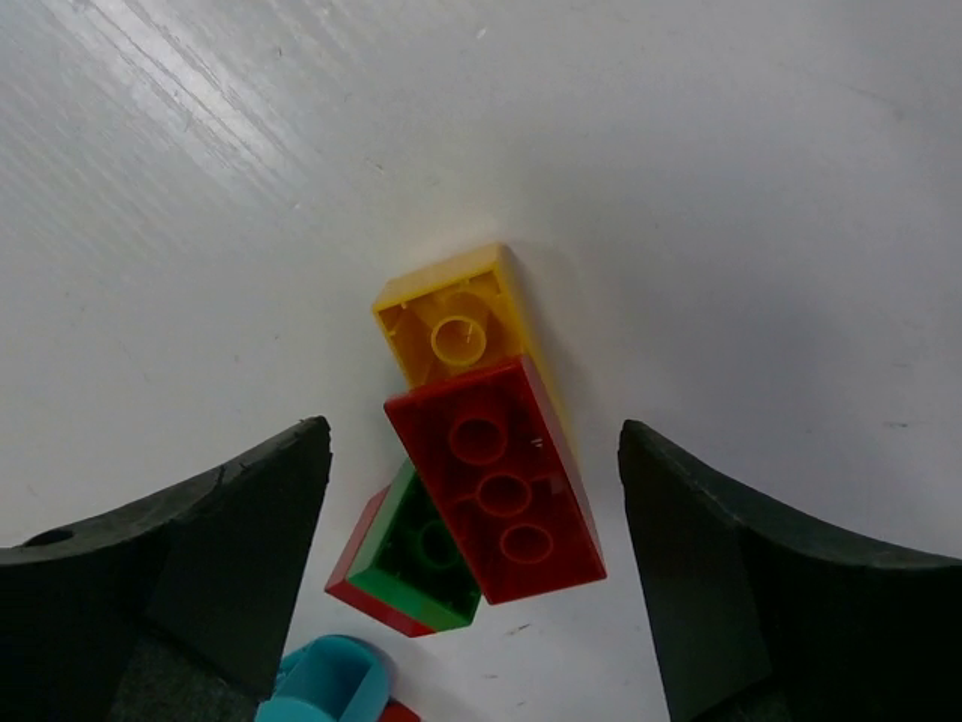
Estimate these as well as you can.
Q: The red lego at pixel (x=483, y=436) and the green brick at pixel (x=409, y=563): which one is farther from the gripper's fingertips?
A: The green brick.
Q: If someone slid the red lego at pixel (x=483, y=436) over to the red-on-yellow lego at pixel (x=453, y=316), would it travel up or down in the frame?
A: Up.
